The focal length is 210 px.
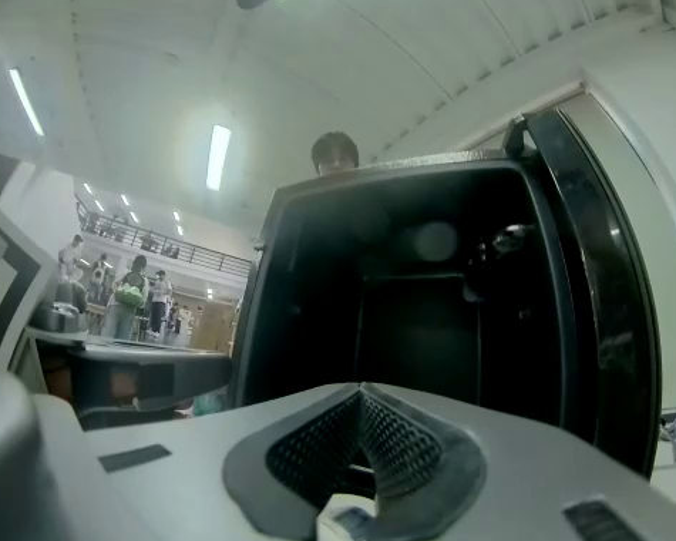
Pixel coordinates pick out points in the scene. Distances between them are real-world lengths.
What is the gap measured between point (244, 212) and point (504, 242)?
4.00 metres

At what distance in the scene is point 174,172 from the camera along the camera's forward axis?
2694 millimetres

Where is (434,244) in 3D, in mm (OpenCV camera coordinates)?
(159, -44, 335)

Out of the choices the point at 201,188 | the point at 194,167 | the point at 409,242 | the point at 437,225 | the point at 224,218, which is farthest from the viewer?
the point at 224,218

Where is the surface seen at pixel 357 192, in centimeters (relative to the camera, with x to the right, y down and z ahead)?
(2.5, -10.4, 27.9)

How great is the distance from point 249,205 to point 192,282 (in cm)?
219.1

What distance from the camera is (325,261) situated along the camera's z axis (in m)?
0.39

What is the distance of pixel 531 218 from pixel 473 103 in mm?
1969

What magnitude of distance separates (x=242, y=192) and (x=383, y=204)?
11.307ft

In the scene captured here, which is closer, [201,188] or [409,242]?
[409,242]

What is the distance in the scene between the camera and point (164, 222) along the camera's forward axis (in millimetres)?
3477

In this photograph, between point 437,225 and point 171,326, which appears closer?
point 437,225

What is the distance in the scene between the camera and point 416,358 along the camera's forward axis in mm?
428

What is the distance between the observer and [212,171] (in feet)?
7.48

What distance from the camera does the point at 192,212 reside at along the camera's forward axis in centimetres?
370.4

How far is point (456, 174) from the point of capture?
0.22 metres

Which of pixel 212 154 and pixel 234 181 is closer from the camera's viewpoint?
pixel 212 154

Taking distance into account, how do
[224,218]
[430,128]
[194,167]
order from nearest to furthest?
[430,128] → [194,167] → [224,218]

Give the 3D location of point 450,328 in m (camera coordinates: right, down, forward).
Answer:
(0.240, 0.124, 0.419)

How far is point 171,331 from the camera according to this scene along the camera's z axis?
12.418 ft

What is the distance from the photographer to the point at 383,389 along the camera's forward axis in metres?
0.09

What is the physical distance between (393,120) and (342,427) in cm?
238.4

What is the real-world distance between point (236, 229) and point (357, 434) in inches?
166.51
